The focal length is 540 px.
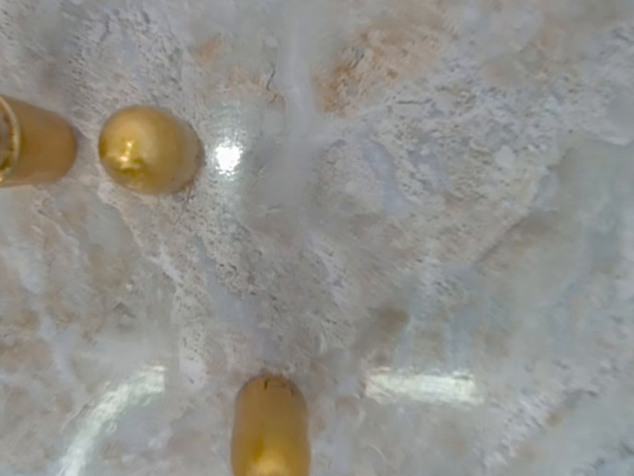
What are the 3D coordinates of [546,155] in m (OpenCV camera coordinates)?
(0.057, -0.020, 0.145)

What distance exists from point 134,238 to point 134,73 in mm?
40

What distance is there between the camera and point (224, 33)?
5.28 inches

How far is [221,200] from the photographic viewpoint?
138 mm

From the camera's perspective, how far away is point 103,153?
0.328 ft

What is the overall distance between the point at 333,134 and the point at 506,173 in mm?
46

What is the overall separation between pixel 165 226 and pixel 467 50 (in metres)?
0.09

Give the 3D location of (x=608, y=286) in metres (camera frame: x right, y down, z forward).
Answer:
(0.074, 0.012, 0.149)

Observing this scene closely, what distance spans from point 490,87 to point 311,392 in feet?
0.29

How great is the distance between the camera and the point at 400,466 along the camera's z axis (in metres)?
0.15

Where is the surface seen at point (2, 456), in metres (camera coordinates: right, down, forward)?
(-0.087, 0.056, 0.139)

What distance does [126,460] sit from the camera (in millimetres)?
142

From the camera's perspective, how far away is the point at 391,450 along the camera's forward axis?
148 millimetres

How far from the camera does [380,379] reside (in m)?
0.15

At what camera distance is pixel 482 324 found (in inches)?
5.80

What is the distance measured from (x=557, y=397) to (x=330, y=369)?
60mm

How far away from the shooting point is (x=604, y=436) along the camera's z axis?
6.02 inches

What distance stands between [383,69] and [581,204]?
0.06 m
